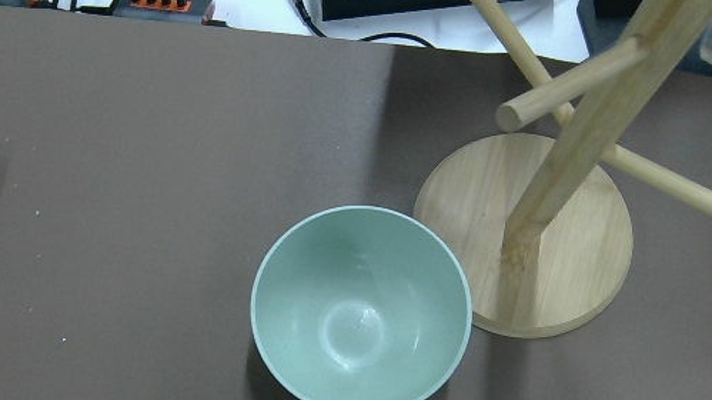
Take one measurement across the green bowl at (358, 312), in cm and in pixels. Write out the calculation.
Actual size ≈ 13.5 cm
Edge pixels: (250, 312), (471, 312)
Size in pixels = 471 − 250 = 221 px
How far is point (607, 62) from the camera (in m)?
0.24
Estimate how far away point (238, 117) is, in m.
0.51
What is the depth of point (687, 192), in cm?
30.7
